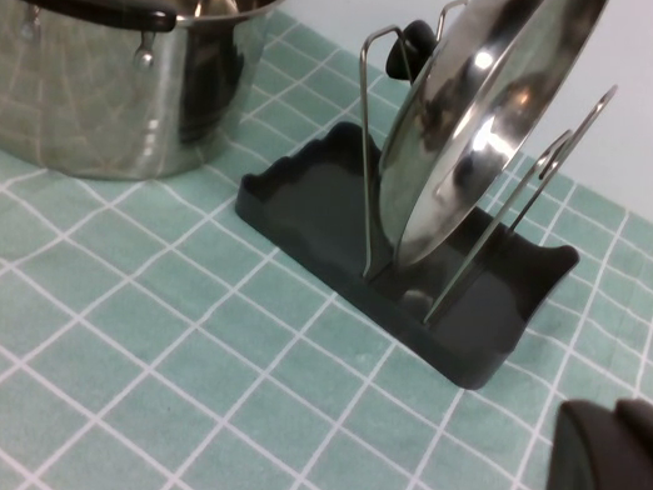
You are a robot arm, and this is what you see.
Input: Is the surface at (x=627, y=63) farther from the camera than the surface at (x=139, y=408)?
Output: yes
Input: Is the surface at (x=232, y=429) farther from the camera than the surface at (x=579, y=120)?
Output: no
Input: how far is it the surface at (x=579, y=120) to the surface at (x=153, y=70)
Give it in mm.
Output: roughly 379 mm
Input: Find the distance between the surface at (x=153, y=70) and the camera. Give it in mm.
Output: roughly 422 mm
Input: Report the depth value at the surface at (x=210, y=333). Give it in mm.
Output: roughly 425 mm
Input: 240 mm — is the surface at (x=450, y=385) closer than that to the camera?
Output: no
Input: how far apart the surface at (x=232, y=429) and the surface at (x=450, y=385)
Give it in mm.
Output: roughly 142 mm
